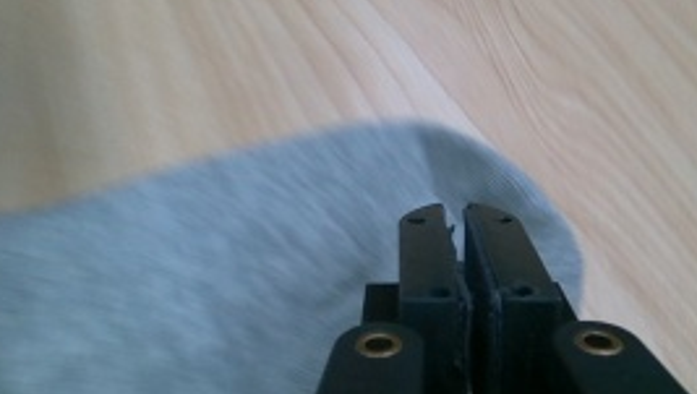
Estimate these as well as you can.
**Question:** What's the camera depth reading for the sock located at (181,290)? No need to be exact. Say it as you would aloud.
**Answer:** Twelve centimetres

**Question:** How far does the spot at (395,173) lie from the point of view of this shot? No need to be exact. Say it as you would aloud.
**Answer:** Fourteen centimetres

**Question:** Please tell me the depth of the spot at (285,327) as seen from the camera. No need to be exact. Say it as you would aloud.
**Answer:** Eleven centimetres

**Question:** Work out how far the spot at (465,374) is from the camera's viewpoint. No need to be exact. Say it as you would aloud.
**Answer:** Eight centimetres

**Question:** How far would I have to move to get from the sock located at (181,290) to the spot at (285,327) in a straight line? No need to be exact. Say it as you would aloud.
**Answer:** Three centimetres

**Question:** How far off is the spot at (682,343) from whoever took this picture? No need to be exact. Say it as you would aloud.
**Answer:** Fourteen centimetres

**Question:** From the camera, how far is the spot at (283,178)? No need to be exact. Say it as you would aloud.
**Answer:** Thirteen centimetres

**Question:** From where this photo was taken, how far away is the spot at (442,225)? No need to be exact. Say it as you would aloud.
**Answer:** Ten centimetres

